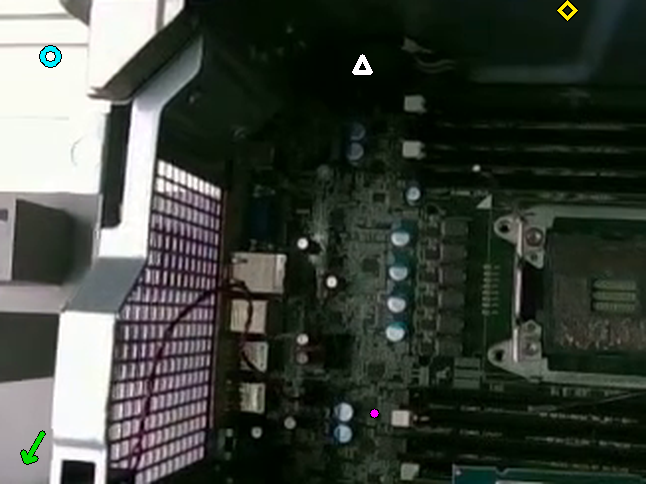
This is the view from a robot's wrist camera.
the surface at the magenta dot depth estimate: 12.8 in
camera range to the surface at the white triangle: 12.6 in
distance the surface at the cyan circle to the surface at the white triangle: 6.7 in
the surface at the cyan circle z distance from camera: 15.6 in
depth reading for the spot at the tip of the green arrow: 14.7 in
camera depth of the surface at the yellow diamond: 9.8 in
